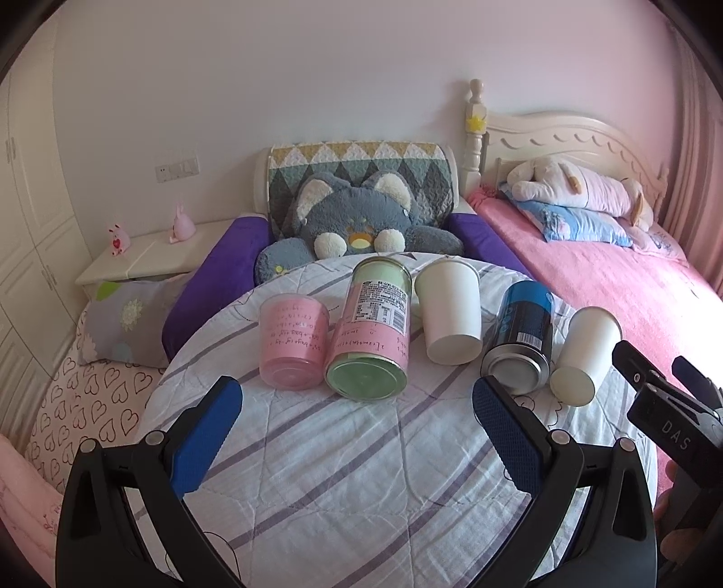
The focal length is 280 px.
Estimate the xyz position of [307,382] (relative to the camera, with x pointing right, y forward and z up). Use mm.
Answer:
(-40, 229, -72)

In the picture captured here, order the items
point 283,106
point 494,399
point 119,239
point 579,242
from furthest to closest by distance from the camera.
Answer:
point 119,239 → point 283,106 → point 579,242 → point 494,399

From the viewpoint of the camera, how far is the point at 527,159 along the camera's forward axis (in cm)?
96.1

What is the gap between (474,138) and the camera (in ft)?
3.014

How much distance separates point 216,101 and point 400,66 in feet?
2.449

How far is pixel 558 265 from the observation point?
2.144 ft

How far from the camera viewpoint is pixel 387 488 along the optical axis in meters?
0.166

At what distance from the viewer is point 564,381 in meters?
0.194

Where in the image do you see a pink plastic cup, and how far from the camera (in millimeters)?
(294, 346), 214 millimeters

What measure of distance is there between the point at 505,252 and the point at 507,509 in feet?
2.285

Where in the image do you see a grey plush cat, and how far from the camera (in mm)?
(356, 222), 813 mm

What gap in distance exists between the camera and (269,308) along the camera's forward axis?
241mm

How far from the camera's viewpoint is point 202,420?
7.5cm

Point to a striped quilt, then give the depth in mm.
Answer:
(353, 457), 186 mm

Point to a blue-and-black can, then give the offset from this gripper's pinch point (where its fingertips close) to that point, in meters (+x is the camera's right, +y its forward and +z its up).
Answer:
(521,334), offset (0.139, 0.070, 0.004)

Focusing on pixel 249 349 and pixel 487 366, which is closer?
pixel 487 366

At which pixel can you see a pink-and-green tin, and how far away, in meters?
(372, 332), 0.206 meters

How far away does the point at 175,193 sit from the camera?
1054mm

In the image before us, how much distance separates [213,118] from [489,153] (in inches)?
45.82

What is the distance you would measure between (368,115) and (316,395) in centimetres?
105.3

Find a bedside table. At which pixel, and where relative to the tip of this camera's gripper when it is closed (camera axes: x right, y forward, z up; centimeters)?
(144,253), offset (-96.6, 87.0, 24.0)

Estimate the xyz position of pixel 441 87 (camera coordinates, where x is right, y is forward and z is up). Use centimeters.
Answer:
(34.1, 83.2, 83.2)

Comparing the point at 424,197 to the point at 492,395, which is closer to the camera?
the point at 492,395
